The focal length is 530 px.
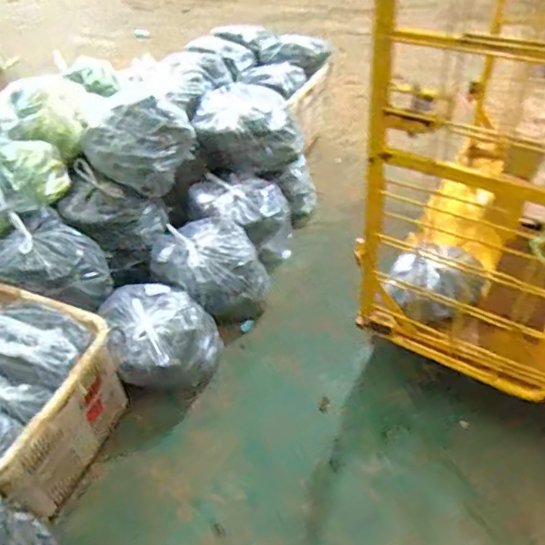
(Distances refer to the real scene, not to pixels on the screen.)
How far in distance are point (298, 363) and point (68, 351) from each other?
0.65 m

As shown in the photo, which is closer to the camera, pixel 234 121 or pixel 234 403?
pixel 234 403

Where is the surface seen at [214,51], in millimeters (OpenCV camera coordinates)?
(-235, -899, 2153)

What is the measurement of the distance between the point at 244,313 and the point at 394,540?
76.5 centimetres

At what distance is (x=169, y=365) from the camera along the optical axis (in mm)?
1427

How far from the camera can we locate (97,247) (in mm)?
1625

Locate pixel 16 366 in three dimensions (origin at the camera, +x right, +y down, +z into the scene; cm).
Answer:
(-63.2, 23.3, 130.5)

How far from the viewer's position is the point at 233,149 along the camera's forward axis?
182.9 centimetres

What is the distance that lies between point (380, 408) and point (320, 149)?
1.29 m

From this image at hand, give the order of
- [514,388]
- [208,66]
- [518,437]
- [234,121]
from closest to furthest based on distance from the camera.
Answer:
1. [514,388]
2. [518,437]
3. [234,121]
4. [208,66]

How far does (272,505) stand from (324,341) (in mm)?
507

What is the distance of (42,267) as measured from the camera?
1511mm

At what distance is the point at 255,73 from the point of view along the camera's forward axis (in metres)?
2.17

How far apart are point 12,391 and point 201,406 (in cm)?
49.7

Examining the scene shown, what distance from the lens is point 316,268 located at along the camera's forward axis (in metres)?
1.84

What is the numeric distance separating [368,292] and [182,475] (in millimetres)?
692

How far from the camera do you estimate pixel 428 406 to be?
147.2cm

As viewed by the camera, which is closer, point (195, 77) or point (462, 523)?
point (462, 523)

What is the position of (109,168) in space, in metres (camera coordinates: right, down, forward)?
(-0.516, -0.330, 1.670)

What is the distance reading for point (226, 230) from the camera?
1.73 m

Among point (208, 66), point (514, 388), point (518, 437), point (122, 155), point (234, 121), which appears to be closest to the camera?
point (514, 388)

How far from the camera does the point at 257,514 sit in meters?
1.32

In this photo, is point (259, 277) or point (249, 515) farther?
point (259, 277)
